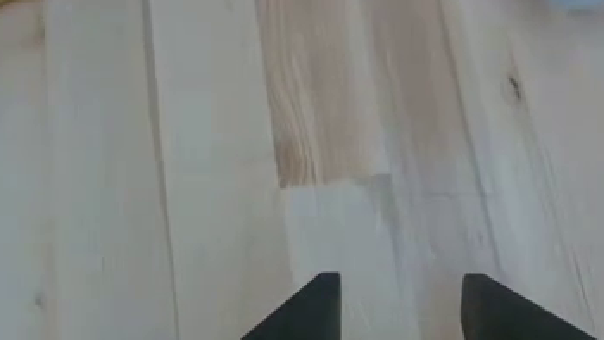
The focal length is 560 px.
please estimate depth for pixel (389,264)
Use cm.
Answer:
Pixel (389,264) is at a depth of 21.1 cm.
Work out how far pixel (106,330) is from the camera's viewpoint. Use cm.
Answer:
Pixel (106,330) lies at roughly 20.9 cm from the camera.
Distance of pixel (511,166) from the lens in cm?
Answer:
From where the picture was taken, pixel (511,166) is about 22.0 cm away.
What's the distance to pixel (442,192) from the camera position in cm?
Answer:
In camera coordinates, pixel (442,192) has a depth of 21.8 cm.
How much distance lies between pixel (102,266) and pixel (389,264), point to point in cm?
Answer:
From pixel (102,266) to pixel (389,264) it is 10.8 cm.
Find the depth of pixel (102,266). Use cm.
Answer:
From the lens, pixel (102,266) is about 21.6 cm away.
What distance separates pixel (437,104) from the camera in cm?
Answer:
The camera sees pixel (437,104) at a depth of 22.9 cm.
